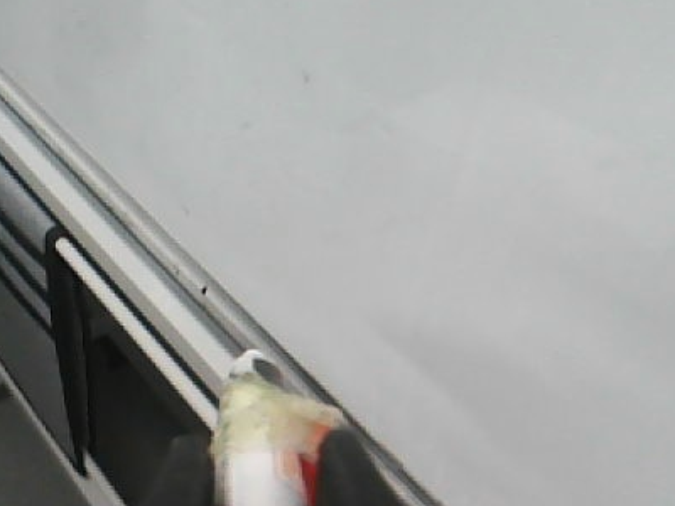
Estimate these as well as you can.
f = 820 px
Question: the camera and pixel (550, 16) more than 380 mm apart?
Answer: no

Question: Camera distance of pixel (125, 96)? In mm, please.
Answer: 388 mm

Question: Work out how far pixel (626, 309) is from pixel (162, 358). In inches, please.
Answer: 13.1 in

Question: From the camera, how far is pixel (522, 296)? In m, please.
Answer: 0.241 m

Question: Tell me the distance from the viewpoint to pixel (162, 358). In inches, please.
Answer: 19.4 in

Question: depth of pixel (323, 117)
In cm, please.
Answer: 27.9 cm

